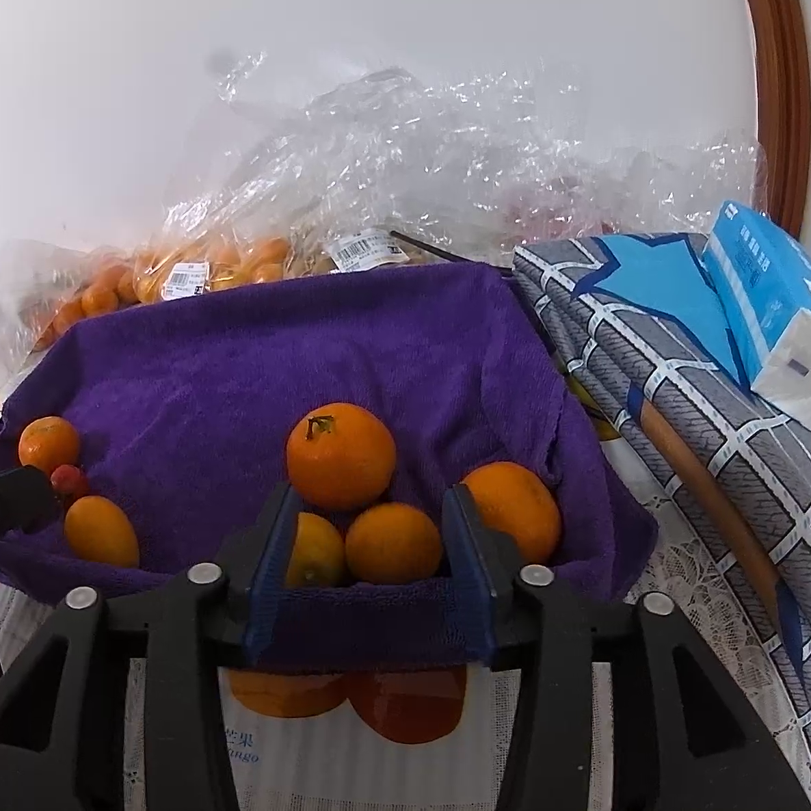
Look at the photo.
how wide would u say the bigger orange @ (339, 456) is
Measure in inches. 1.6 in
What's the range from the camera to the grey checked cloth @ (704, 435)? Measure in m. 0.118 m
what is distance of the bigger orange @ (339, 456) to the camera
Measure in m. 0.149 m
